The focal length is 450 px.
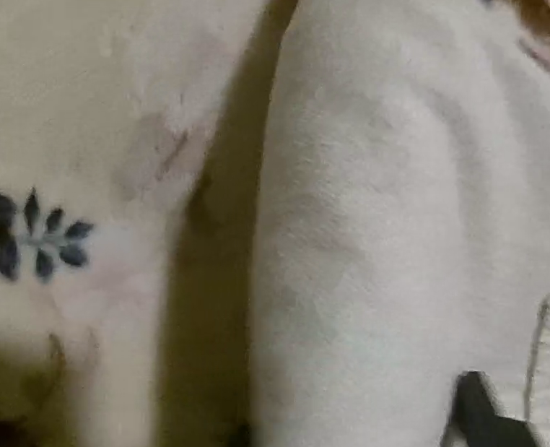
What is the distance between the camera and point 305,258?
0.289 ft

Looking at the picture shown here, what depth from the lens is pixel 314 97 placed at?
97mm

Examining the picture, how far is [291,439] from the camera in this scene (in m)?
0.078

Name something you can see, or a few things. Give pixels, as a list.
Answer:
- floral blanket (16, 80)
- white pants (435, 210)

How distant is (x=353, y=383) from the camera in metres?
0.081

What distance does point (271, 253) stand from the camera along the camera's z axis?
9.2cm

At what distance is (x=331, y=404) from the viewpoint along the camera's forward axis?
79 millimetres

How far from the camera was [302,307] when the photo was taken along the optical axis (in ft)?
0.281

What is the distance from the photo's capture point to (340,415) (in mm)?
79
